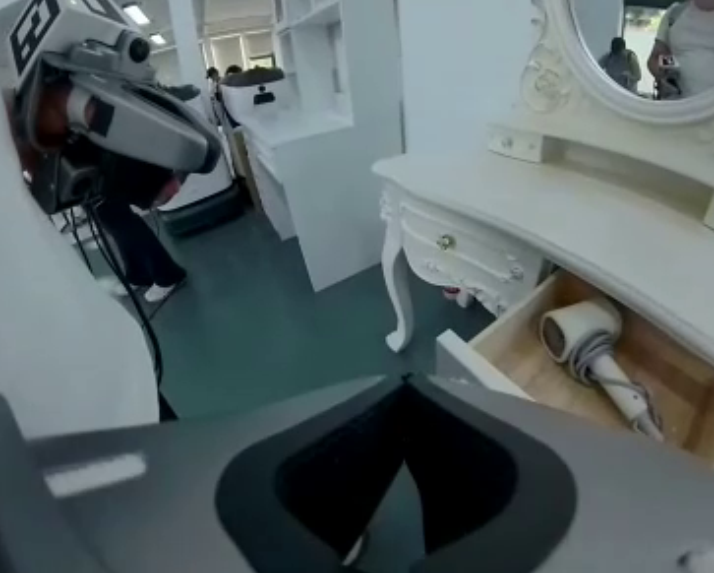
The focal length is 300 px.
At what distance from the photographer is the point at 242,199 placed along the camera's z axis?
243.8cm

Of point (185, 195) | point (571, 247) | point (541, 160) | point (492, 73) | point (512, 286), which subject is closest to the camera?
point (571, 247)

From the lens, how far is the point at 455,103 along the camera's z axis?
2.923 ft

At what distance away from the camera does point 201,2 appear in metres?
2.756

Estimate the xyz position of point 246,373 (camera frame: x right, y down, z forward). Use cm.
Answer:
(-47.0, 37.2, 126.7)

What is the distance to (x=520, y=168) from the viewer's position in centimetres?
59.8

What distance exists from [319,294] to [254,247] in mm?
734

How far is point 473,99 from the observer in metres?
0.810

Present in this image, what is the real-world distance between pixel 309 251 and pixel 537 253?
1.124 meters

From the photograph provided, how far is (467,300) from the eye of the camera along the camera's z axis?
4.297 feet

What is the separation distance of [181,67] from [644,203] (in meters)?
3.337

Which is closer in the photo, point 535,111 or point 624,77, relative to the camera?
point 624,77

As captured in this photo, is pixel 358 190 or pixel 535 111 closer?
pixel 535 111

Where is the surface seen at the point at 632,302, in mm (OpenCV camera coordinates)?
(344, 34, 283)

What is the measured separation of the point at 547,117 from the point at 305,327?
1260 mm

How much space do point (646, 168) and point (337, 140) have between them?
1.096 meters

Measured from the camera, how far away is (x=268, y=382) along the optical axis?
4.000 ft

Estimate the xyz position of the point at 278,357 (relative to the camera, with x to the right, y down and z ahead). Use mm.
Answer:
(-342, 309, 1307)

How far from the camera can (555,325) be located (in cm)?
36.5

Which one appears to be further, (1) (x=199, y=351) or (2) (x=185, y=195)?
(2) (x=185, y=195)

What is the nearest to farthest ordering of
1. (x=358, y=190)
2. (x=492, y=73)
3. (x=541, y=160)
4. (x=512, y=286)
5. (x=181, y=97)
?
1. (x=512, y=286)
2. (x=541, y=160)
3. (x=492, y=73)
4. (x=358, y=190)
5. (x=181, y=97)

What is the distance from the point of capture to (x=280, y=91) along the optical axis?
80.23 inches

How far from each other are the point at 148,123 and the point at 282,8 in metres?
1.899
